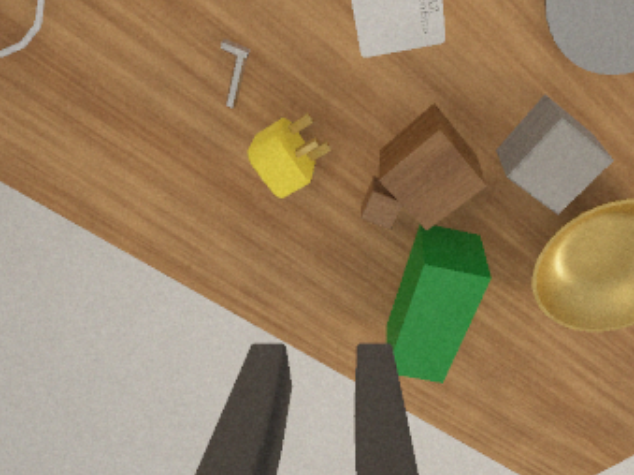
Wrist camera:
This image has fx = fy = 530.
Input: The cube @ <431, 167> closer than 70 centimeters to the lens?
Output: Yes
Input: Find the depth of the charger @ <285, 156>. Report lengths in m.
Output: About 0.351 meters
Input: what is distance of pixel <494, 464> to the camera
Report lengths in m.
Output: About 1.572 meters
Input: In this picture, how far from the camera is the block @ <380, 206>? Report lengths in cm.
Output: About 38.4 centimeters
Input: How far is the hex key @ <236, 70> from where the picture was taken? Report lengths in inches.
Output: About 14.4 inches
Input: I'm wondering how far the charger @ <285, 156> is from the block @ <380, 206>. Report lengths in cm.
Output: About 7.9 centimeters
